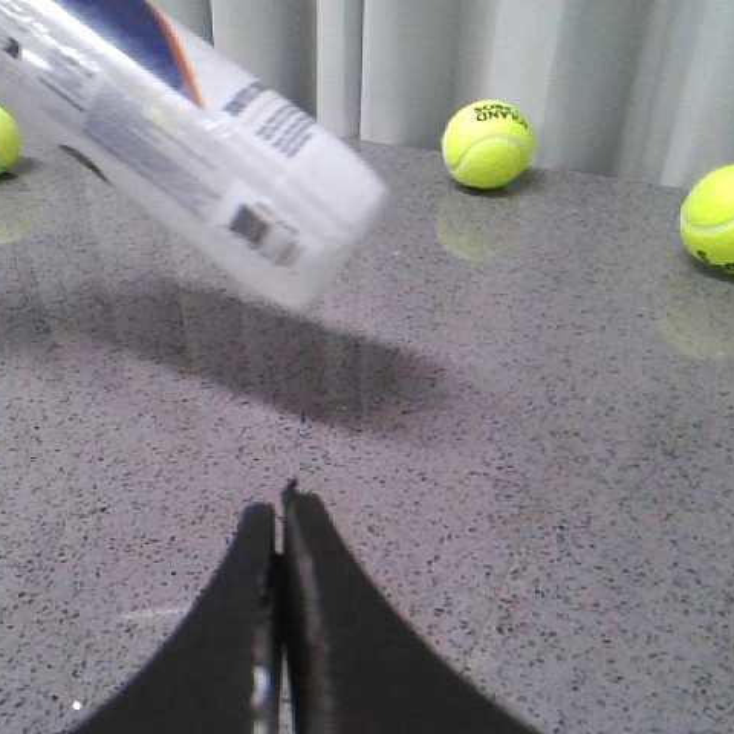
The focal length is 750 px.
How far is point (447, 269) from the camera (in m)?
0.505
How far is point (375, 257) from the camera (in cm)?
52.4
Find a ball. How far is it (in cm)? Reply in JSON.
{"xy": [487, 138], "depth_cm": 57.1}
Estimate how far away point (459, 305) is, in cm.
46.8
